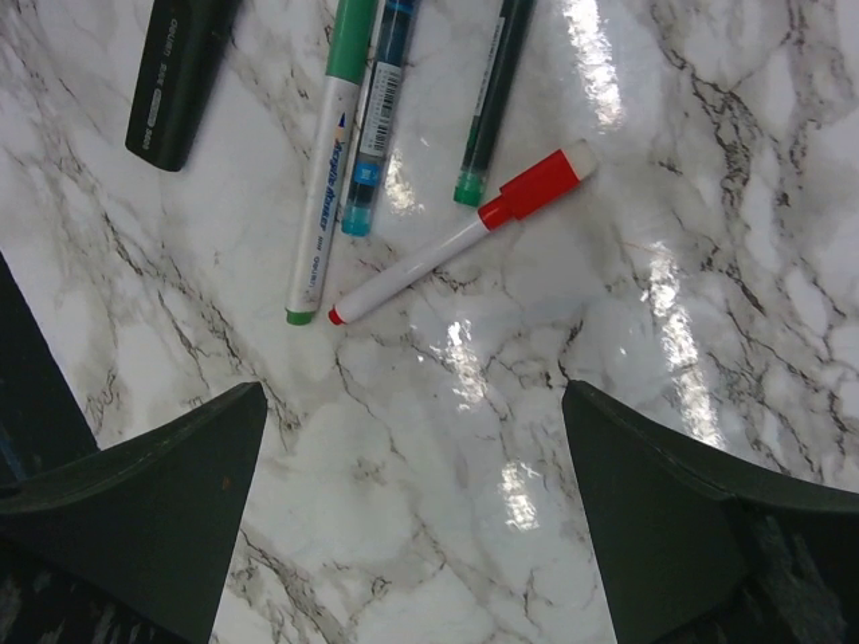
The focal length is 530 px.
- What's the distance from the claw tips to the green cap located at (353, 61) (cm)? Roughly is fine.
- approx. 11 centimeters
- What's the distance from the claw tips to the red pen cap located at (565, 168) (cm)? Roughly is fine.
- approx. 9 centimeters
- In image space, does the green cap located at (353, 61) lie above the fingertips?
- yes
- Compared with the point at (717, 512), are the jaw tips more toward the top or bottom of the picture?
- top
